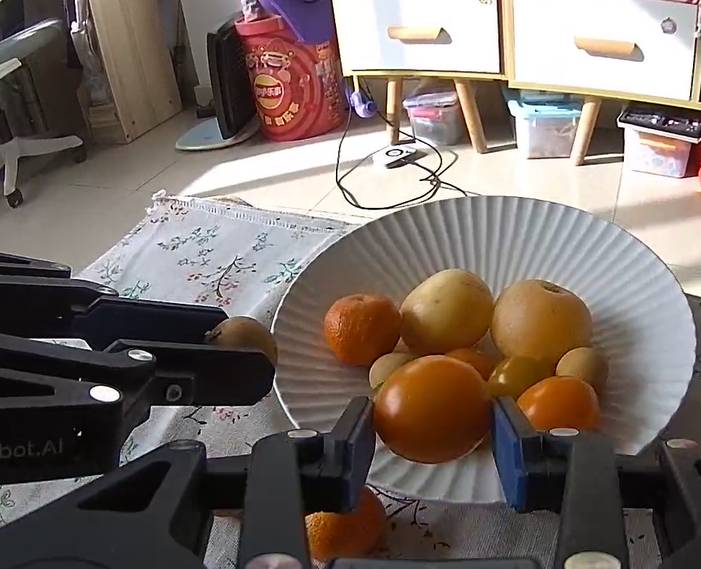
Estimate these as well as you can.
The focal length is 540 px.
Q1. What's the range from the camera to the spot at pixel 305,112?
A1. 1.364 m

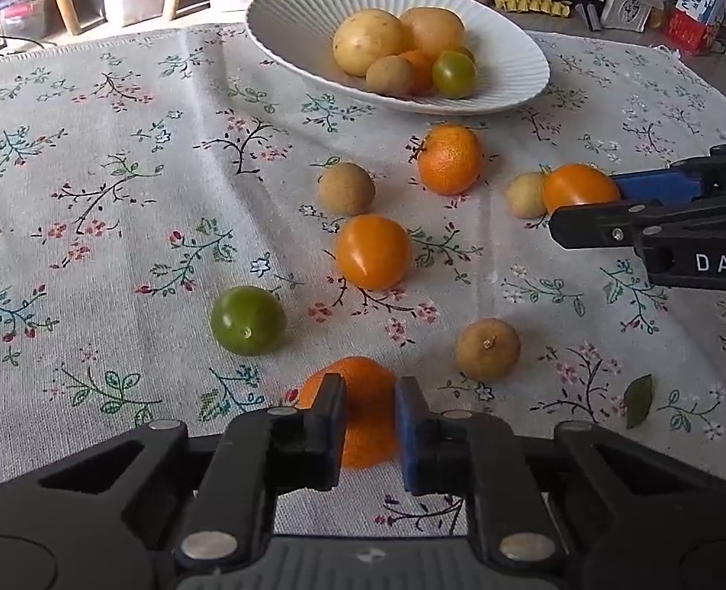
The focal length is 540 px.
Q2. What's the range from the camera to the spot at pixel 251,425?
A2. 0.099 m

